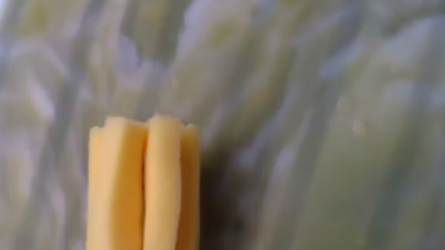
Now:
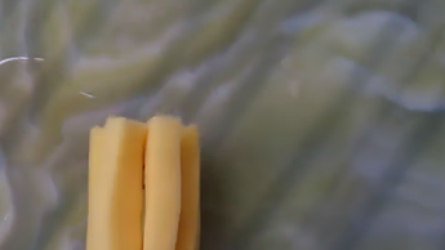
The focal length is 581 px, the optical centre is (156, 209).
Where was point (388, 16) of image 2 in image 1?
[433, 20]
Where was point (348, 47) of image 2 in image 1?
[400, 65]
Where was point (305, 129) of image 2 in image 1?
[381, 162]
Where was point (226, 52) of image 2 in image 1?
[274, 110]
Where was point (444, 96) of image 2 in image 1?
out of view
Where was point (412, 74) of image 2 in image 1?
out of view
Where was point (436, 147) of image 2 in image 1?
out of view
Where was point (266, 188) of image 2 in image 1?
[360, 234]
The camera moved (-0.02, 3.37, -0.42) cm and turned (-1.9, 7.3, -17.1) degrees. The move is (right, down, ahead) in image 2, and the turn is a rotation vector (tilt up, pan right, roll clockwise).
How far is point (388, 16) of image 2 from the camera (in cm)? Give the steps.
Same point in image 1: (433, 20)
Lens distortion: small
Corrected for the turn = (433, 20) rotated by (1.9, -7.3, 17.1) degrees = (393, 85)
Shift in y = 85 - 16 = 69 px
Pixels from centre = 85 - 209 = -124 px
Depth = (focal length × move down - pixels from centre × move ahead) / shift = (581 × 3.37 - (-124) × (-0.42)) / 69 = (1957.97 - 52.08) / 69 = 1905.89 / 69 = 27.6 cm
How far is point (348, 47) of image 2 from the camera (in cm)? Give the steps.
Same point in image 1: (400, 65)
Lens distortion: small
Corrected for the turn = (400, 65) rotated by (1.9, -7.3, 17.1) degrees = (352, 117)
Shift in y = 117 - 47 = 70 px
Pixels from centre = 117 - 209 = -92 px
Depth = (focal length × move down - pixels from centre × move ahead) / shift = (581 × 3.37 - (-92) × (-0.42)) / 70 = (1957.97 - 38.64) / 70 = 1919.33 / 70 = 27.4 cm
